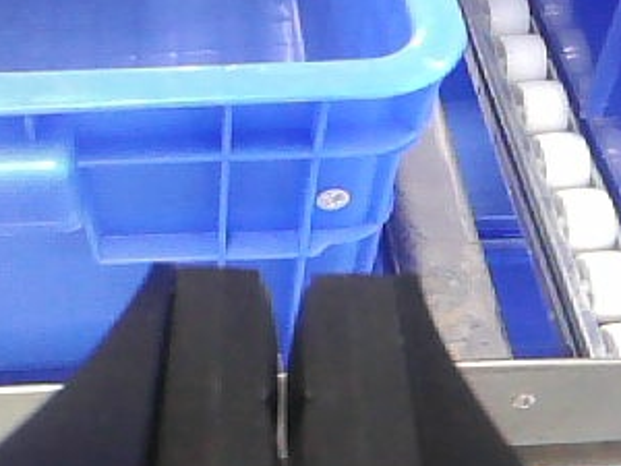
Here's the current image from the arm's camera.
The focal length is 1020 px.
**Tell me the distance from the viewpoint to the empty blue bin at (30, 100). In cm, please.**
Depth: 25.0 centimeters.

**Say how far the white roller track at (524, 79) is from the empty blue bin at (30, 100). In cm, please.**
Straight line: 33.3 centimeters.

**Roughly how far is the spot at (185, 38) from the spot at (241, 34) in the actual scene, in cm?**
Looks like 2.8 centimeters.

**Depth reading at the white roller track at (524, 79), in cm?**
It's about 52.6 centimeters away.

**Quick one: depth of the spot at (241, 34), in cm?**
Looks like 50.8 centimeters.

